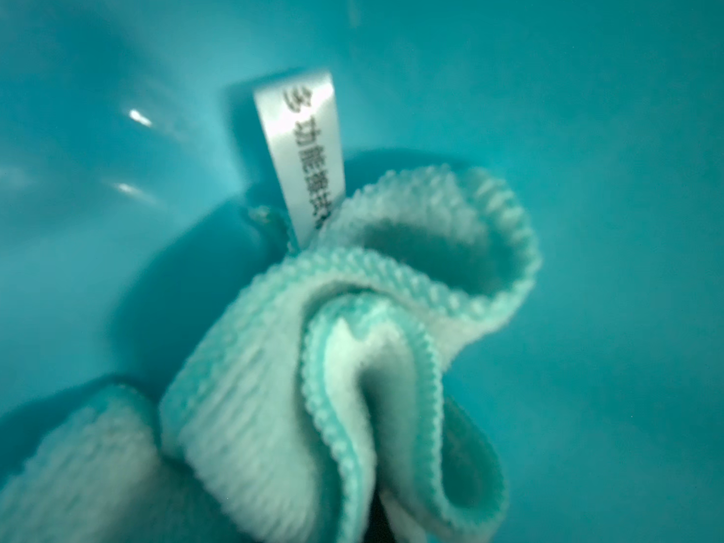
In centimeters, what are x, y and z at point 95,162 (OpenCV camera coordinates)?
(-4.8, -1.8, 5.3)

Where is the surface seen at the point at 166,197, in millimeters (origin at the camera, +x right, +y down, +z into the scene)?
(-41, -14, 63)

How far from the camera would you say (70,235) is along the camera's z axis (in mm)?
56

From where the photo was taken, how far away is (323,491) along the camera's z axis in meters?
0.063

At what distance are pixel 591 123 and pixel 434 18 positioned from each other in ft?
0.097

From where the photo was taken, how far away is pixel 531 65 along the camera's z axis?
5.4 centimetres

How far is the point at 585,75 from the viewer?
54 millimetres

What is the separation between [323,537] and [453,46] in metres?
0.084

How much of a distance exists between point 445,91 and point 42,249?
78 mm

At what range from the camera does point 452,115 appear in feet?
0.207

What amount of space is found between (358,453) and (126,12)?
8.0 centimetres

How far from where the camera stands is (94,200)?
2.20 inches

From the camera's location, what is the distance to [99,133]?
0.170 ft

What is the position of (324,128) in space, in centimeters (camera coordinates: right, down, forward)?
(-0.7, -2.5, 6.1)

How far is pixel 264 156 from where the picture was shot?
6.9 centimetres

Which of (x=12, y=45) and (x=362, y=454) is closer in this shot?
(x=12, y=45)

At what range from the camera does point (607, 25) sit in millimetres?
50

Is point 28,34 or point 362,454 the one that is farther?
point 362,454
